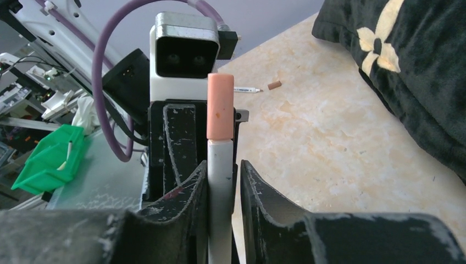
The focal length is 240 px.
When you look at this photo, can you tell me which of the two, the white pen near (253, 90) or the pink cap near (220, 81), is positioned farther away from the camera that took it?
The white pen, I'd say.
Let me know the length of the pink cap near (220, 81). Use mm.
around 31 millimeters
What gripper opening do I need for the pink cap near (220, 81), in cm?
roughly 1.2 centimeters
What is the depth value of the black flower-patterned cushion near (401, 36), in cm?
I'd estimate 29.5 centimeters.
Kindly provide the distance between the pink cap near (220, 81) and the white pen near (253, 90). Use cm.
The distance is about 49.7 centimeters.
